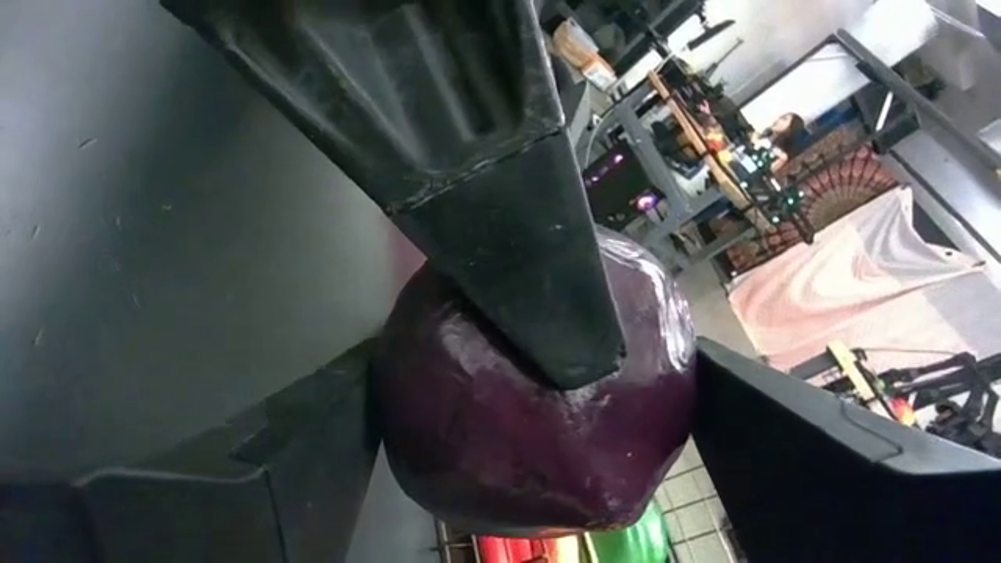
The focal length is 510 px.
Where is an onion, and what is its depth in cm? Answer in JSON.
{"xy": [529, 460], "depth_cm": 8.1}
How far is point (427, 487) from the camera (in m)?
0.087
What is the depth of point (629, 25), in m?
4.859
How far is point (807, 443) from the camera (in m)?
0.070
